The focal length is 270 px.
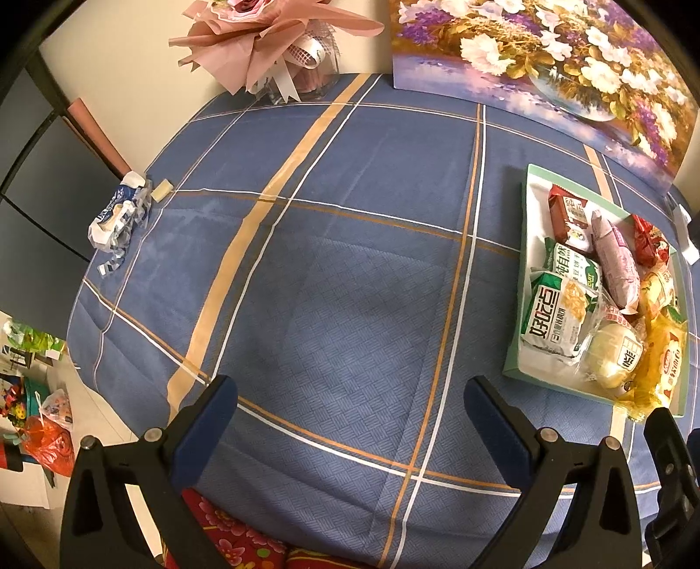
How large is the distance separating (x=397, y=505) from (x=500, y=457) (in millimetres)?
137

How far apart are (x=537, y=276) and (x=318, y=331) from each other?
192mm

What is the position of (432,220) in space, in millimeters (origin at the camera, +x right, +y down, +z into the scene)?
(79, -76, 240)

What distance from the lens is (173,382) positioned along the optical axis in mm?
220

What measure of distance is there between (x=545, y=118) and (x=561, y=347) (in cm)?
37.7

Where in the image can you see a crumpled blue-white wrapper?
(116, 218)

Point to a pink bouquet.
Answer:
(271, 39)

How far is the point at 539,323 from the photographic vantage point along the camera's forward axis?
0.567 feet

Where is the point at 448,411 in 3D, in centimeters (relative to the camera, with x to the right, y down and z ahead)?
(7.5, 8.4, 18.0)

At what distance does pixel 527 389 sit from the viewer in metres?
0.173

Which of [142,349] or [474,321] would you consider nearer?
[474,321]

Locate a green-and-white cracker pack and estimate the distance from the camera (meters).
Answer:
(553,317), 0.168 meters

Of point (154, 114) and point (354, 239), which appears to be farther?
point (154, 114)

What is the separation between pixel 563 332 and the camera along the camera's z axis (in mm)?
161

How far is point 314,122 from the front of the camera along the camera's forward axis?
1.078 ft

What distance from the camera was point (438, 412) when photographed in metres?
0.181

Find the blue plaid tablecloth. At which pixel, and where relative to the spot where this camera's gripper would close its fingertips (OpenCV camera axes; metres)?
(350,285), offset (0.002, -0.047, 0.098)

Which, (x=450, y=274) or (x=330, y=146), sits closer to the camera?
(x=450, y=274)

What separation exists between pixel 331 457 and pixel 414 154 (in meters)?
0.319

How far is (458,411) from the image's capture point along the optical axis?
17.9 cm

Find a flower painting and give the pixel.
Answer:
(546, 57)

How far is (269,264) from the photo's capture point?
0.816 feet
